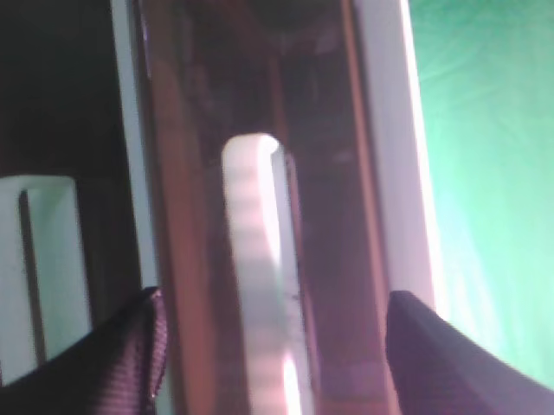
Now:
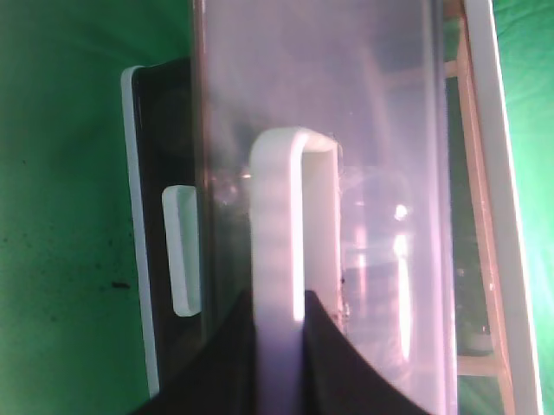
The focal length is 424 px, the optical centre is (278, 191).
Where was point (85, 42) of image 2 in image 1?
out of view
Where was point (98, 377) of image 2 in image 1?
out of view
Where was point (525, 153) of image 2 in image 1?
[446, 148]
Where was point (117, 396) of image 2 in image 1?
out of view
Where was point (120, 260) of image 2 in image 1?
out of view
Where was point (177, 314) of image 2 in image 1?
out of view
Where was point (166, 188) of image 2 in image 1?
out of view
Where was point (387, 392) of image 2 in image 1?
on the gripper
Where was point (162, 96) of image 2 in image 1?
out of view
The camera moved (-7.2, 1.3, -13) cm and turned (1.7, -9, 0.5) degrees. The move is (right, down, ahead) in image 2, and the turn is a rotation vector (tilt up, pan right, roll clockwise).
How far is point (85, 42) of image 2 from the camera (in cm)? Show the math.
In image 1: out of view, so can't triangulate
Estimated depth: about 37.5 cm
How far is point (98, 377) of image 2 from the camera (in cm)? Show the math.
In image 1: out of view, so can't triangulate
Estimated depth: about 33.3 cm
